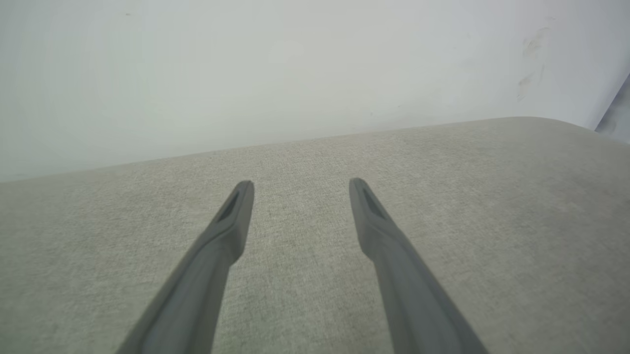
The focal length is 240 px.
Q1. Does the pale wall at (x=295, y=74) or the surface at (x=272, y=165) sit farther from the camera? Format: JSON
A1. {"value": "pale wall at (x=295, y=74)"}

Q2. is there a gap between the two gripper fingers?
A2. Yes, they're apart

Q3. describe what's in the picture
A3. Two grey gripper fingers reach out over an empty, grey fabric-like surface with a pale wall behind it.

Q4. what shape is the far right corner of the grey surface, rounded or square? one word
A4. Rounded

